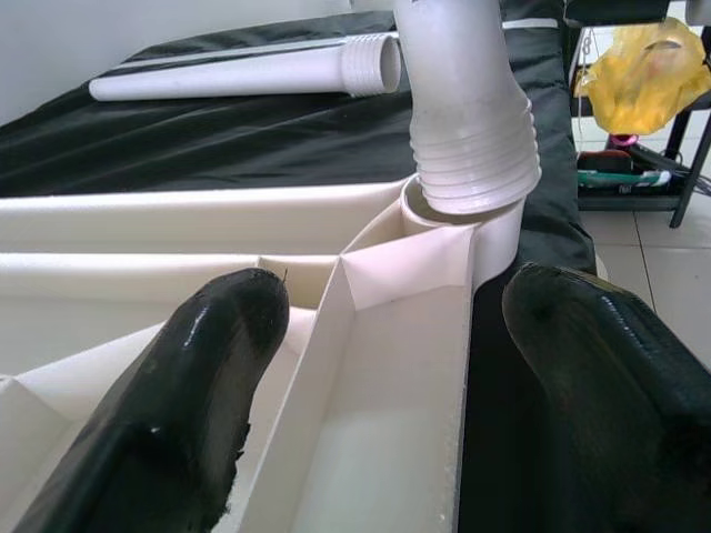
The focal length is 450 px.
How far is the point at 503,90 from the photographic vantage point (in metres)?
0.186

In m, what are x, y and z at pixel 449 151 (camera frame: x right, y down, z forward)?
(0.039, -0.048, 0.195)

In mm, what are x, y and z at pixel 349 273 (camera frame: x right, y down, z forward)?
(-5, 5, 209)

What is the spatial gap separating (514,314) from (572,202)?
195 mm

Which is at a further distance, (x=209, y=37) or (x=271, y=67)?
(x=209, y=37)

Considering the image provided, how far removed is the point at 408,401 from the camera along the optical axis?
171 mm

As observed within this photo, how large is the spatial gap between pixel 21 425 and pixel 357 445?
0.470 ft

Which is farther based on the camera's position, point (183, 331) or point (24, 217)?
point (24, 217)

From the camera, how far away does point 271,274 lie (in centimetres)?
9.5

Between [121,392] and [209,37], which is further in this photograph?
[209,37]

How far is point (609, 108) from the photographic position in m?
0.917

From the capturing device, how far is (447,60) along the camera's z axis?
0.177m

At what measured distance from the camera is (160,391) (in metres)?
0.059

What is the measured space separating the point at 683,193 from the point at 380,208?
3.504ft

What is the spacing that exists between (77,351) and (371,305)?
142 mm

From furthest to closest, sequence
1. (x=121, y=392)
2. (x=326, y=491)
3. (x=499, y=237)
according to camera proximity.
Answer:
(x=499, y=237)
(x=326, y=491)
(x=121, y=392)

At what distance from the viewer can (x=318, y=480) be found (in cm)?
15.8

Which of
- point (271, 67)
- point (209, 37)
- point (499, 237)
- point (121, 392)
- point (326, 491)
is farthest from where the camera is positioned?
point (209, 37)

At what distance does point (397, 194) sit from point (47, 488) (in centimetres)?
20.3

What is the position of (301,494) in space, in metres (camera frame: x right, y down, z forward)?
(-0.020, 0.080, 0.155)

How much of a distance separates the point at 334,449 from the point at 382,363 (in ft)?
0.132

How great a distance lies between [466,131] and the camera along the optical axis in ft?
0.622

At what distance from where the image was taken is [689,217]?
3.674ft
